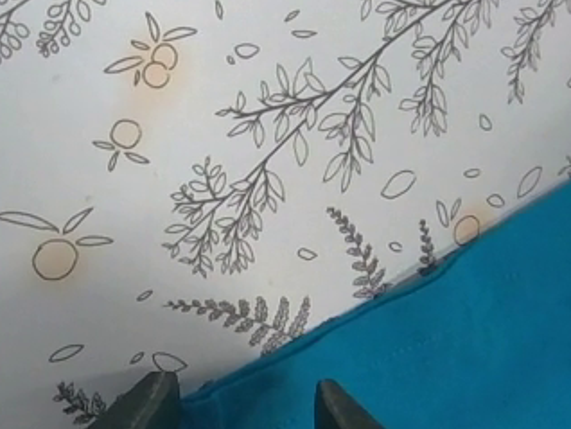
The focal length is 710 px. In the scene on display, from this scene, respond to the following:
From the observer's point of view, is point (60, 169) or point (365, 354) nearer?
point (60, 169)

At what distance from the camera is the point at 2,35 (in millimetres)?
123

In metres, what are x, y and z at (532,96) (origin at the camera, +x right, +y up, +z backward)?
(0.064, 0.030, -0.192)

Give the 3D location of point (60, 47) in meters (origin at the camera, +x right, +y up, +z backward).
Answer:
(-0.040, 0.030, -0.129)

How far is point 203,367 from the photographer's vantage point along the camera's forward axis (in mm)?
152

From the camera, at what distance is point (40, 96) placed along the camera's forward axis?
12.8cm

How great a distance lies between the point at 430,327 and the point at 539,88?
69 millimetres

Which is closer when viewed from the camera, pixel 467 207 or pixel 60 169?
pixel 60 169

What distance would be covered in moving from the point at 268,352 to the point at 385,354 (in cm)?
3.1

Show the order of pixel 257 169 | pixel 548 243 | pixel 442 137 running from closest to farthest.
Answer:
pixel 257 169, pixel 442 137, pixel 548 243

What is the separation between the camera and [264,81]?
151mm

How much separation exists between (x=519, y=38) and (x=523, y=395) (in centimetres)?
9.5

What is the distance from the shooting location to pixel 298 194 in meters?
0.159

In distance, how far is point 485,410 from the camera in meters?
0.188

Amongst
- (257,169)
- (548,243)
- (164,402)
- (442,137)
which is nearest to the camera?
(164,402)

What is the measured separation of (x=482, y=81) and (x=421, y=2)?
2.7 cm

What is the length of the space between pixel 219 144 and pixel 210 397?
54 millimetres

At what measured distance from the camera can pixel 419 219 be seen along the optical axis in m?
0.178

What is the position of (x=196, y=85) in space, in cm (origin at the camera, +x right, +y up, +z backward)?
(-1.8, 2.5, -14.3)

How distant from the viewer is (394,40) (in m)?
0.167

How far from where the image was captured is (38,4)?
12.6cm

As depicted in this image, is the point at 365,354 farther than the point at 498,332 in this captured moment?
No
